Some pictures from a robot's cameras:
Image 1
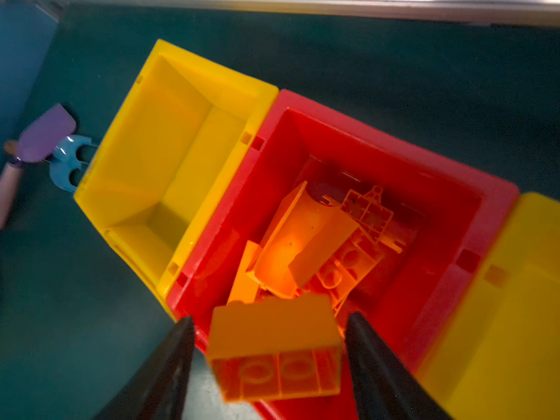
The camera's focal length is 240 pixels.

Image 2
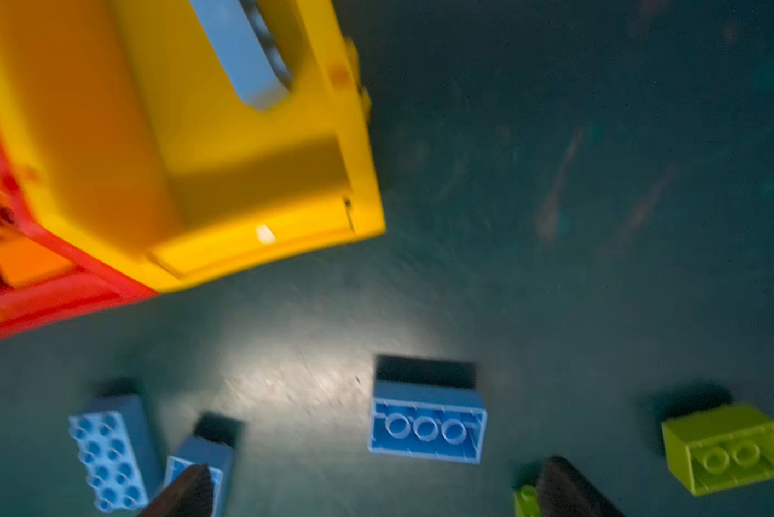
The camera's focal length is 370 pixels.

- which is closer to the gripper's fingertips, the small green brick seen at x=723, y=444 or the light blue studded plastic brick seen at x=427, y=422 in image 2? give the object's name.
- The light blue studded plastic brick.
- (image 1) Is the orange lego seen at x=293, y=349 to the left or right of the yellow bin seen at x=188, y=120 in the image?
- Right.
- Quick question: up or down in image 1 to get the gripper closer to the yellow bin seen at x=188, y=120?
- Up.
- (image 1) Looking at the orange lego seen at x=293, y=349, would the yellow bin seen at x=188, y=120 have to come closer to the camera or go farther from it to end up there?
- Closer.
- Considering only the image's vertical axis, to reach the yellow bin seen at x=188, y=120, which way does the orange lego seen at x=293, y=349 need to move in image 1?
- Up.
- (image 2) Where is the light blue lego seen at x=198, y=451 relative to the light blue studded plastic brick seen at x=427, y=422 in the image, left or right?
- Left.
